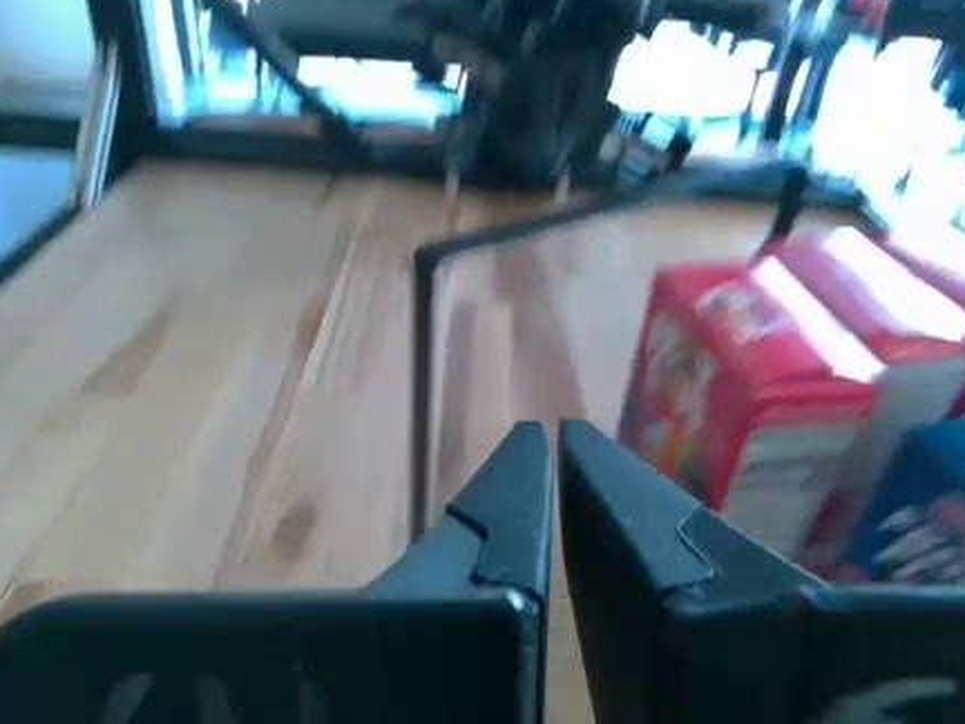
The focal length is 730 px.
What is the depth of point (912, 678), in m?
0.036
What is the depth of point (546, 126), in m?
0.438
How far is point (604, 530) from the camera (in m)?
0.076
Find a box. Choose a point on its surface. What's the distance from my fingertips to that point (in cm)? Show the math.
Where the fingertips would meet: pixel (562, 448), depth ≈ 10.9 cm
Box: pixel (753, 374), depth ≈ 20.9 cm
Forward = object depth − fingertip depth = 20.9 − 10.9 = 10.0 cm
Right of the fingertips ≈ 6.5 cm
Down from the fingertips ≈ -0.4 cm
Total distance = √(forward² + right² + down²) = √(10.0² + 6.5² + (-0.4)²) = 11.9 cm
